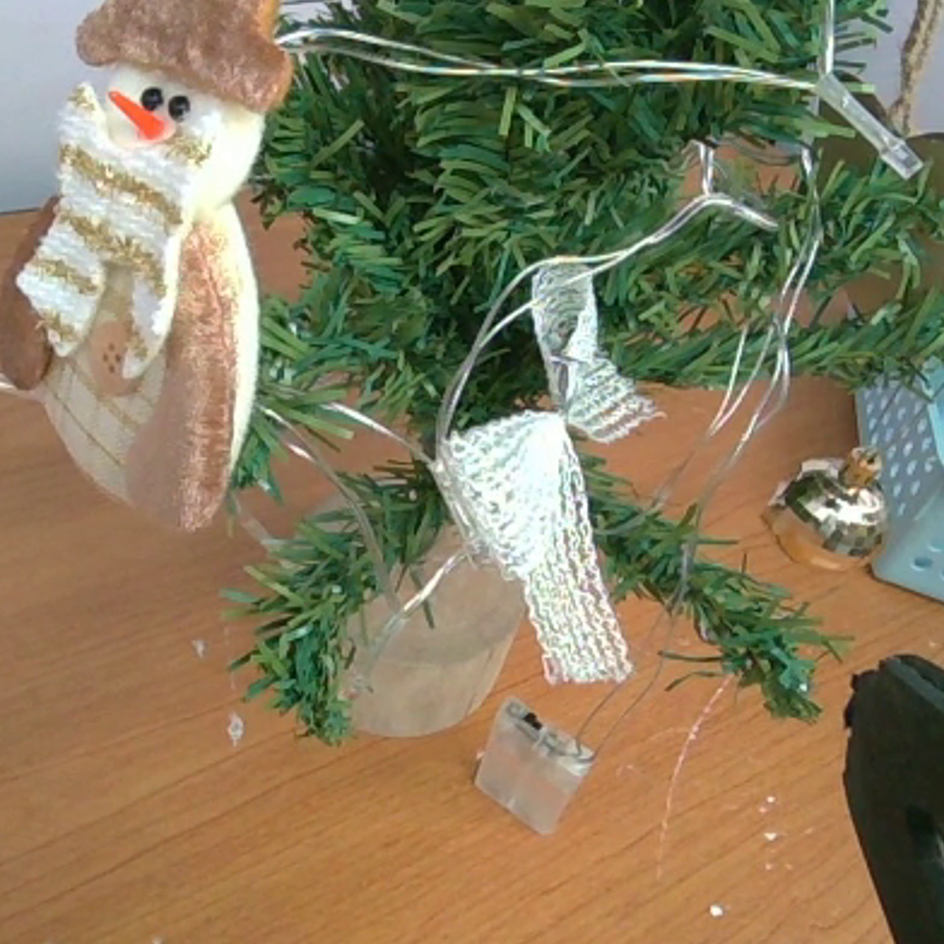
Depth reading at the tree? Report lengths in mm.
217
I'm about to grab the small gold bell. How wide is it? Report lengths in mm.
36
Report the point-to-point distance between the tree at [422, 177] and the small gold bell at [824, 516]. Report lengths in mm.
182
